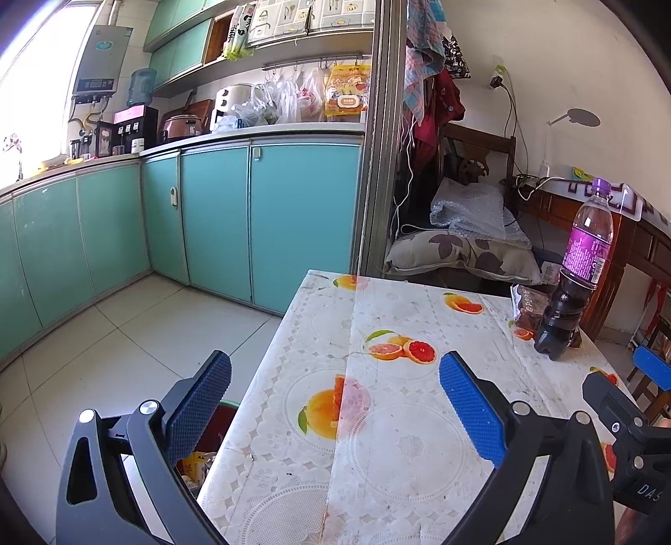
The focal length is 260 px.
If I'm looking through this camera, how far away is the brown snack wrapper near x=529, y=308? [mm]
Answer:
approx. 313 millimetres
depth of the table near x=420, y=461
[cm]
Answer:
approx. 15.0 centimetres
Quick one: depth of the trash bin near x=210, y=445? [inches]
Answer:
approx. 16.2 inches
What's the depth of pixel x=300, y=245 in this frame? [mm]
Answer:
approx. 887 millimetres
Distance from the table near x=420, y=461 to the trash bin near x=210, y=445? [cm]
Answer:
approx. 46.6 centimetres
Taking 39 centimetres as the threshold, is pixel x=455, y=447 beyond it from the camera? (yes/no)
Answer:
no
